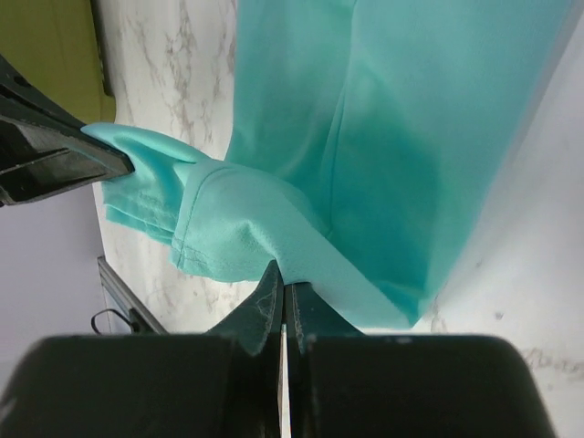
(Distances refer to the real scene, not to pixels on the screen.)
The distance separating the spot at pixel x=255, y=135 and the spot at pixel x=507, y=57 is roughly 18cm.
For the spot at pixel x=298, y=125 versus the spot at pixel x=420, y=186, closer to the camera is the spot at pixel x=420, y=186.
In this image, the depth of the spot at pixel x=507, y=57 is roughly 16cm.
